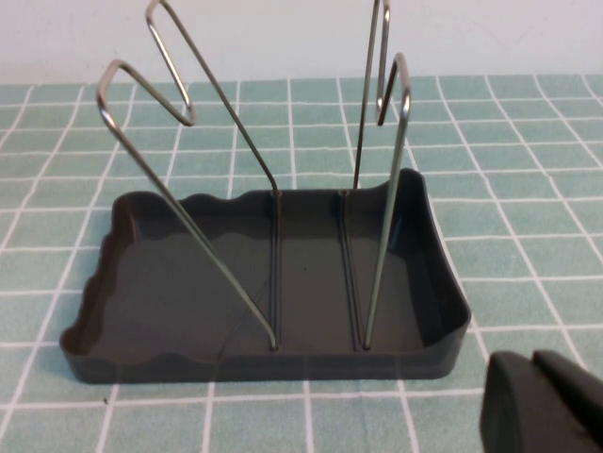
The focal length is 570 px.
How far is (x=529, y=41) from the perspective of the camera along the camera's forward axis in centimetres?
69.4

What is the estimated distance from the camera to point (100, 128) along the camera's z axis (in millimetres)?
605

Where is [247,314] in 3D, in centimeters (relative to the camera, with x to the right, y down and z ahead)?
(-3.8, 5.5, 41.5)

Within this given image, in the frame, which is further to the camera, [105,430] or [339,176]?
[339,176]

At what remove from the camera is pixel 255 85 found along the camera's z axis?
68.2 cm

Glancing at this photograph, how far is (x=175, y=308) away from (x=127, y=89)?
354mm

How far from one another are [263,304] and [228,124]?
0.878 feet

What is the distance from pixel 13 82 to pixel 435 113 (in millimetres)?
494

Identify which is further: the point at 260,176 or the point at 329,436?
the point at 260,176

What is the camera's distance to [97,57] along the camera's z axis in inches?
26.38

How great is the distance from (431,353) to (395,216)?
0.521 ft

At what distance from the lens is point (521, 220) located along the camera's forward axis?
507 mm

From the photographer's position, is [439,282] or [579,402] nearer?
[579,402]

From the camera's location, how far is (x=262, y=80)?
693 millimetres

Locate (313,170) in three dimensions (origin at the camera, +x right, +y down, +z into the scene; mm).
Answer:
(13, -67, 559)

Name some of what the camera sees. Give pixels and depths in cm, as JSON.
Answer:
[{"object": "rack", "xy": [264, 360], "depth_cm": 35.8}]

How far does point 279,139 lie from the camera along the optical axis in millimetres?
599

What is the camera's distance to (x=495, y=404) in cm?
11.0
